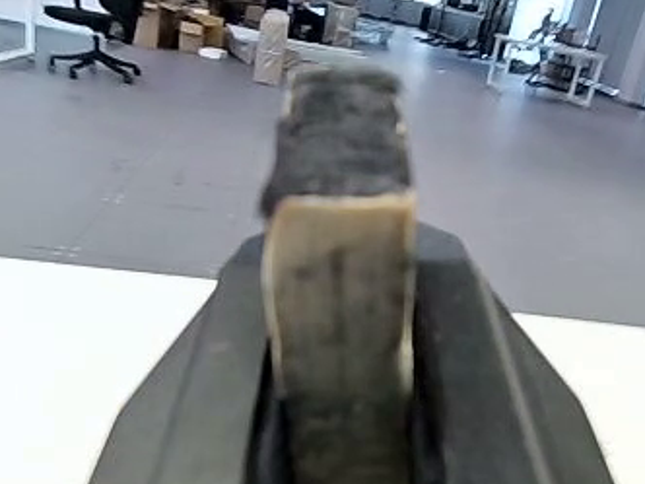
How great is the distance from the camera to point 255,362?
63mm

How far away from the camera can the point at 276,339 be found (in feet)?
0.201

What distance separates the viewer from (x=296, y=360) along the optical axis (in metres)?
0.061

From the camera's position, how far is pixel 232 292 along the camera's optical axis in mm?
71

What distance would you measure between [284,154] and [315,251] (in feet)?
0.037

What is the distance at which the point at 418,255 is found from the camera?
0.237ft

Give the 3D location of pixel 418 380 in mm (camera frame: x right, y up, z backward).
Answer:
(10, -15, -62)

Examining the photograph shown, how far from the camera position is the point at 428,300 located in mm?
66

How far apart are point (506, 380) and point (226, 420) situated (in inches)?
1.10

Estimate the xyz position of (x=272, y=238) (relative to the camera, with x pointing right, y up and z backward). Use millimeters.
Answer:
(-5, 0, -56)

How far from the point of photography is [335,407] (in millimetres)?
64

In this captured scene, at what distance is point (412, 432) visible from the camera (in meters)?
0.063

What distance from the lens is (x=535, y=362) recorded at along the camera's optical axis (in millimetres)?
60

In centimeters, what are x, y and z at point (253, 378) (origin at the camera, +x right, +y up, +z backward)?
(-0.7, -1.4, -6.2)
